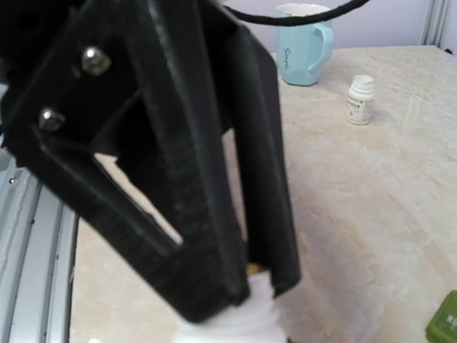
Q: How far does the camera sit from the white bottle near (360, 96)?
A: Approx. 426 mm.
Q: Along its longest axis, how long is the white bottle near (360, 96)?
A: Approx. 62 mm.
